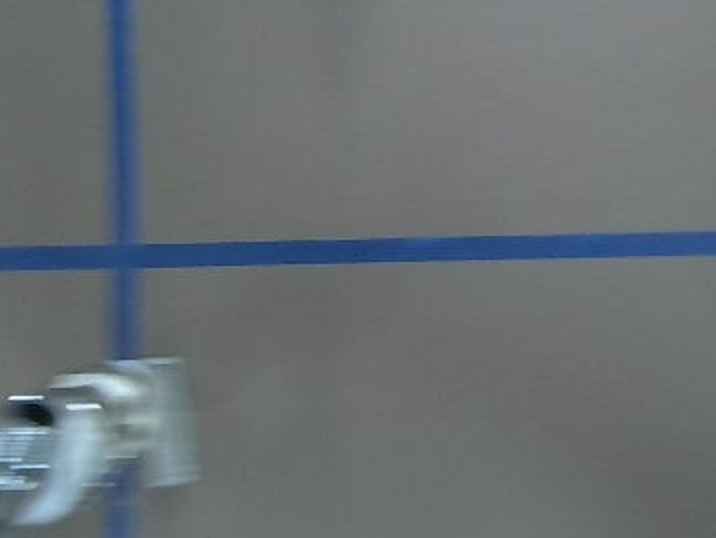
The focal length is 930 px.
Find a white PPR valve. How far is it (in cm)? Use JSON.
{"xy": [119, 415], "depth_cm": 34.8}
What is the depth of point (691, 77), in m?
0.374
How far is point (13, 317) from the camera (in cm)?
39.1
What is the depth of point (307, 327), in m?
0.386
